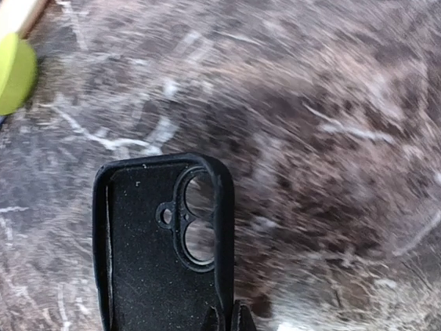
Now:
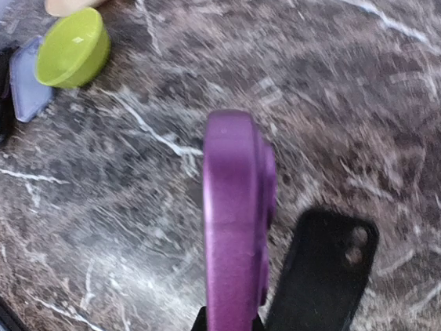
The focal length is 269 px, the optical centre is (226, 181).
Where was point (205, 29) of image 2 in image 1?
[124, 6]
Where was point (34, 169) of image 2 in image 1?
[3, 202]
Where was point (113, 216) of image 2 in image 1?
[67, 235]
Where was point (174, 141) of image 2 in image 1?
[105, 136]
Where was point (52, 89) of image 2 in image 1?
[5, 117]
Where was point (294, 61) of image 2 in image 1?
[221, 3]
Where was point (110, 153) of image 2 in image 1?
[54, 167]
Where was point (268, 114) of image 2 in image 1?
[198, 71]
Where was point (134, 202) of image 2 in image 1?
[80, 215]
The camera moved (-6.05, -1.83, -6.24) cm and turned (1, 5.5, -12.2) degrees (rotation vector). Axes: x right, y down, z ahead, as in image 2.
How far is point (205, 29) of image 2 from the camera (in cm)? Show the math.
Same point in image 1: (124, 6)
Lens distortion: too large to triangulate
Depth ≈ 27.5 cm
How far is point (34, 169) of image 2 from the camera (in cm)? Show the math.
Same point in image 1: (3, 202)
Lens distortion: too large to triangulate
Depth ≈ 30.8 cm
